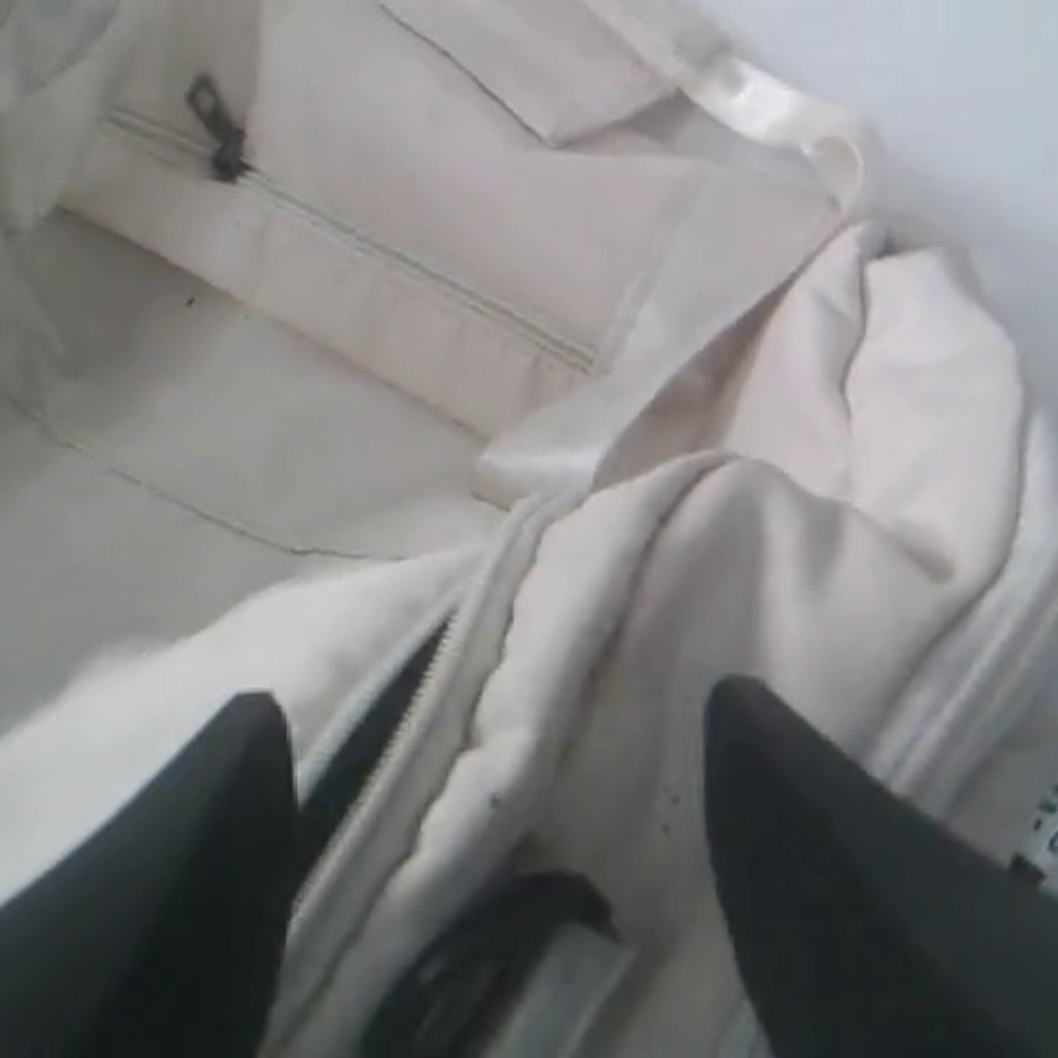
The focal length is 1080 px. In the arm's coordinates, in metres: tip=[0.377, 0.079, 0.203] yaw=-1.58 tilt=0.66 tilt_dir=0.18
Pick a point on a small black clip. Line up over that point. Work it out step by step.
Small black clip: at (206, 100)
Where the gripper would land: (561, 799)
Gap right in the image ~ -0.109 m
Gap up in the image ~ 0.211 m
Image right, in the arm's axes = (cos(yaw), sin(yaw)) = (cos(-1.58), sin(-1.58)) = (-0.009, -1.000)
Image up, in the arm's axes = (-sin(yaw), cos(yaw)) = (1.000, -0.009)
Move = gap right * image right + gap up * image up = -0.109 * (-0.009, -1.000) + 0.211 * (1.000, -0.009) = (0.212, 0.107) m
Target = tip + move = (0.377, 0.079) + (0.212, 0.107) = (0.589, 0.186) m
Distance to move = sqrt(0.212**2 + 0.107**2) = 0.237 m
Lined up before the move (within 0.02 m)? 0.237 >= 0.02, so no
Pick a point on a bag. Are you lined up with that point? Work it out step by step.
Bag: at (514, 419)
Where the gripper would land: (561, 799)
Gap right in the image ~ -0.012 m
Gap up in the image ~ 0.103 m
Image right, in the arm's axes = (cos(yaw), sin(yaw)) = (cos(-1.58), sin(-1.58)) = (-0.009, -1.000)
Image up, in the arm's axes = (-sin(yaw), cos(yaw)) = (1.000, -0.009)
Move = gap right * image right + gap up * image up = -0.012 * (-0.009, -1.000) + 0.103 * (1.000, -0.009) = (0.103, 0.011) m
Target = tip + move = (0.377, 0.079) + (0.103, 0.011) = (0.480, 0.090) m
Distance to move = sqrt(0.103**2 + 0.011**2) = 0.104 m
Lined up (within 0.02 m)? 0.104 >= 0.02, so no
